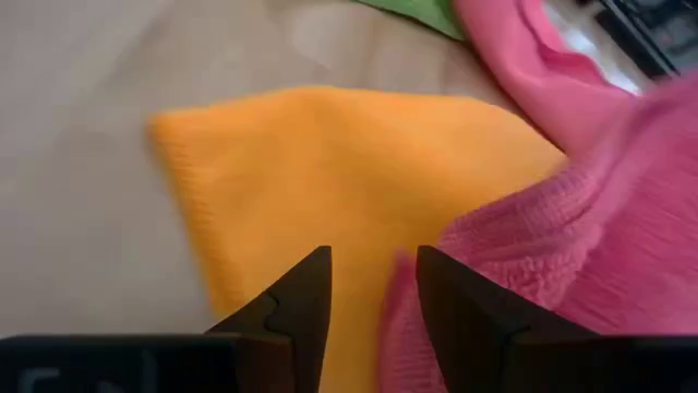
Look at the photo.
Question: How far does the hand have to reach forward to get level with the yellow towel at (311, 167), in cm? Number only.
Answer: 4.3

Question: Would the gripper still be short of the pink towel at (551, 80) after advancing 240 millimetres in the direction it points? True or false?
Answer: false

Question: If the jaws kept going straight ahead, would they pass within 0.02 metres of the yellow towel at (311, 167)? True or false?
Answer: false

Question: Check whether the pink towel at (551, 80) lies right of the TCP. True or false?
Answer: true

